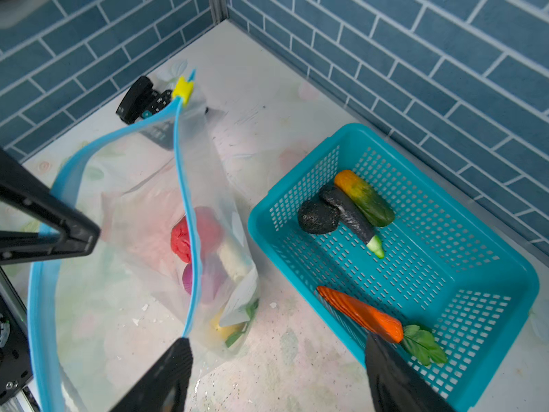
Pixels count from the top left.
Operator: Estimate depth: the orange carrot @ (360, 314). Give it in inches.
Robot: 14.5in
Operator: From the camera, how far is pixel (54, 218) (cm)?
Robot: 9.9cm
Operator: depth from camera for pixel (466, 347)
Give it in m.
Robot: 0.313m
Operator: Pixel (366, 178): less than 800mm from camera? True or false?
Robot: true
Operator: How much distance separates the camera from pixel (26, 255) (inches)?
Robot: 4.2in
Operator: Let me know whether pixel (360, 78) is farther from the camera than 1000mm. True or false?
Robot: false
